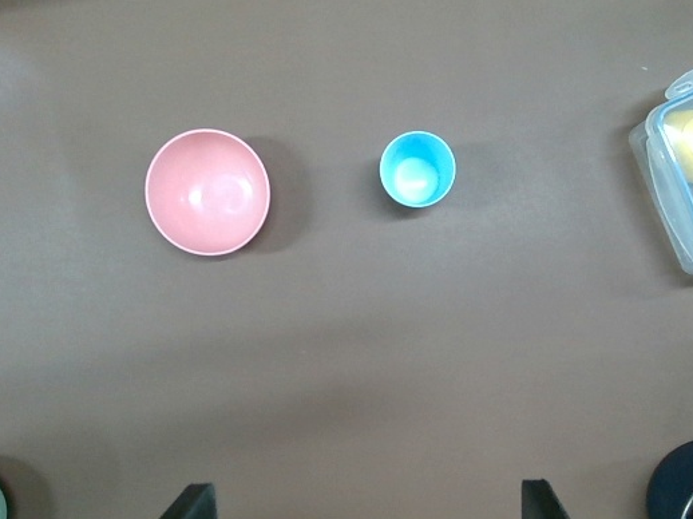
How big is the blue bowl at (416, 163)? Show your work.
True span ≈ 8.7 cm
Edges: (418, 131), (418, 206)
Span in the image = 206 - 131 = 75 px
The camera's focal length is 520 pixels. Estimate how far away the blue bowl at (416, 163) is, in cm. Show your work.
Distance from the camera = focal length * true span / span in the image = 520 * 8.7 / 75 = 60.3 cm
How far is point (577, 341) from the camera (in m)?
0.62
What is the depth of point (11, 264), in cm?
61.2
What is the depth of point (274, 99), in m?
0.60
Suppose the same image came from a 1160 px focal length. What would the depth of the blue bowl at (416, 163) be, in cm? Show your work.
Distance from the camera = focal length * true span / span in the image = 1160 * 8.7 / 75 = 134.6 cm
